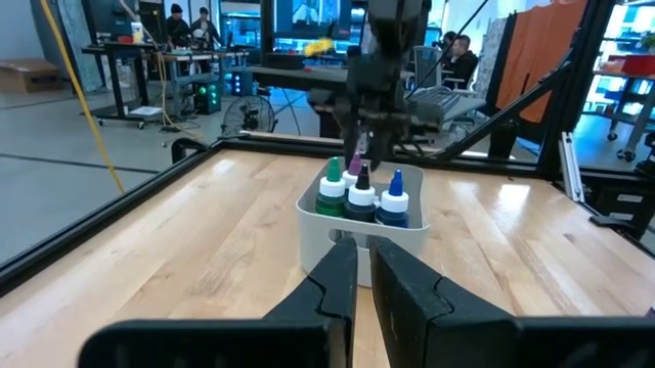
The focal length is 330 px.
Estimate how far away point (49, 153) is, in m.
3.006
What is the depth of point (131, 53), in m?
3.766
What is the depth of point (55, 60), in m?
5.255
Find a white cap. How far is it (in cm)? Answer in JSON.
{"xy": [394, 203], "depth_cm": 33.8}
